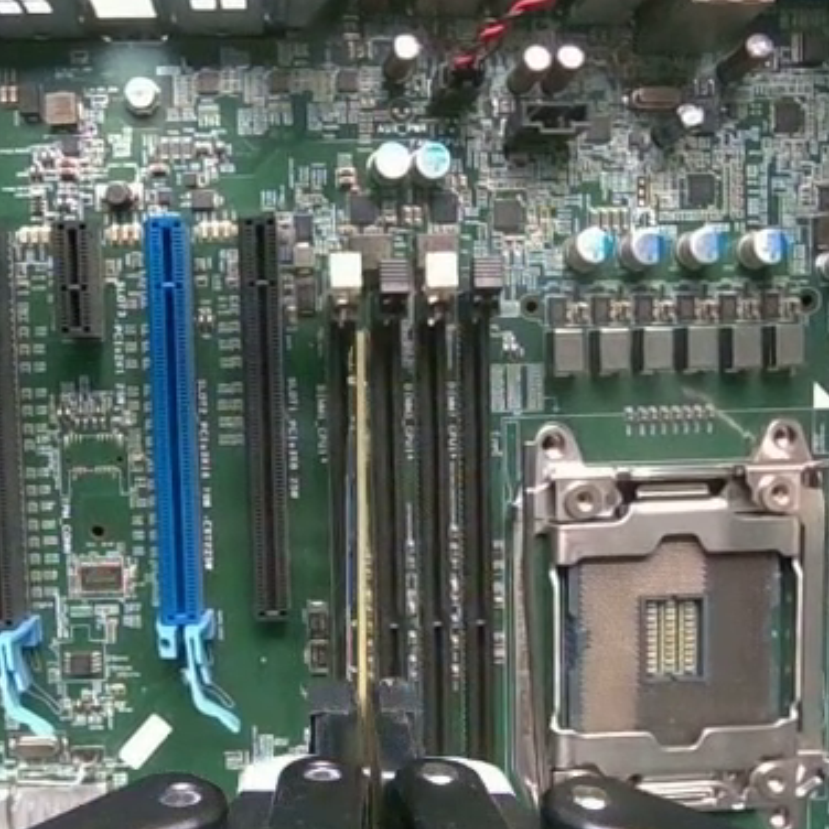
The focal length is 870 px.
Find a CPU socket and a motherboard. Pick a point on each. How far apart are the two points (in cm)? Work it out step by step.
CPU socket: pixel (688, 620), depth: about 20.6 cm
Motherboard: pixel (256, 373), depth: about 19.2 cm
Gap across the image: about 11.7 cm
Depth gap = 20.6 - 19.2 = 1.4 cm
Straight-line distance = sqrt(gap across the image^2 + depth gap^2) = sqrt(11.7^2 + 1.4^2) = 11.8 cm
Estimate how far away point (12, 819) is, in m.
0.20
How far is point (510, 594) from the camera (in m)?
0.20
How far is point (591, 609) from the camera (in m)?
0.20
